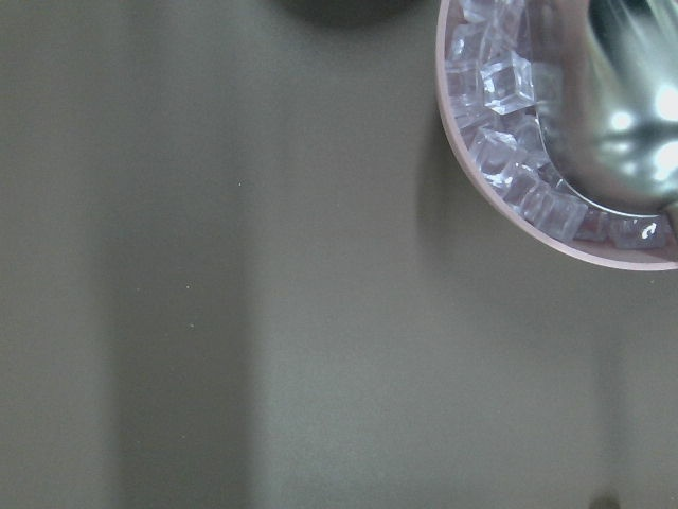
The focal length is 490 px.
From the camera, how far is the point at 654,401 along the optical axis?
1.074ft

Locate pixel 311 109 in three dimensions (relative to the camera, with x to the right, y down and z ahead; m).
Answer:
(-0.018, -0.092, 0.316)

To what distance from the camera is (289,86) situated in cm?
31.5

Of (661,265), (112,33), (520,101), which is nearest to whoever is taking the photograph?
(661,265)

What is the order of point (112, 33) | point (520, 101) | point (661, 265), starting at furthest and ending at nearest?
point (112, 33) → point (520, 101) → point (661, 265)

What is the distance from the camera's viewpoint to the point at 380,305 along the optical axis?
322 mm

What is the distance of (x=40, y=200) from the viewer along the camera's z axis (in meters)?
0.316

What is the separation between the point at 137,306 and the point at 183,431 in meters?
0.088

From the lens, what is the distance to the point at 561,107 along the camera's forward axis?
0.245m

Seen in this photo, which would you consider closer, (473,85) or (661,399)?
(473,85)

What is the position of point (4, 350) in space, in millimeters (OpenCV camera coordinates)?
(-220, 64, 321)

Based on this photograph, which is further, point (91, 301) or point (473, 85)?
point (91, 301)

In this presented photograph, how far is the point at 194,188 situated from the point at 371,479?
0.739 ft

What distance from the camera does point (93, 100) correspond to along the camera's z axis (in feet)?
1.030

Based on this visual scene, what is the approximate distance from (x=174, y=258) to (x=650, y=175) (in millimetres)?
270

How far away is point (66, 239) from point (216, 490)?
0.632 feet

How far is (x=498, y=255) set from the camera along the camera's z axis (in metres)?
0.322

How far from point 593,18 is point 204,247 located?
25.4cm

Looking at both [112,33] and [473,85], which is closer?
[473,85]

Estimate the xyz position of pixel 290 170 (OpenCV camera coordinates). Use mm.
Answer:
(-32, -54, 317)

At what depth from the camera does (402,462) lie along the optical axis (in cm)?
32.7

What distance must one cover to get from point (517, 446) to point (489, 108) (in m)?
0.221

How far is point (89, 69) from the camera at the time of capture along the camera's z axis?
31.3 cm
